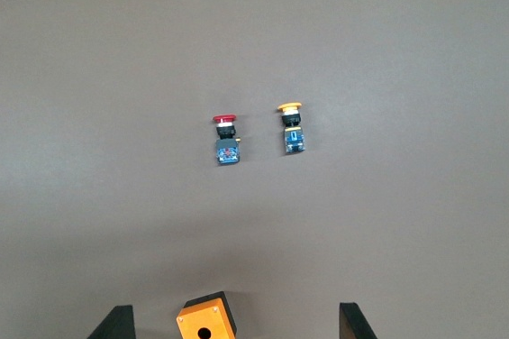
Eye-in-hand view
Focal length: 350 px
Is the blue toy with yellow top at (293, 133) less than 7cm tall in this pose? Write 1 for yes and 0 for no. 1
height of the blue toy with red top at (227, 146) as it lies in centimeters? 2.6
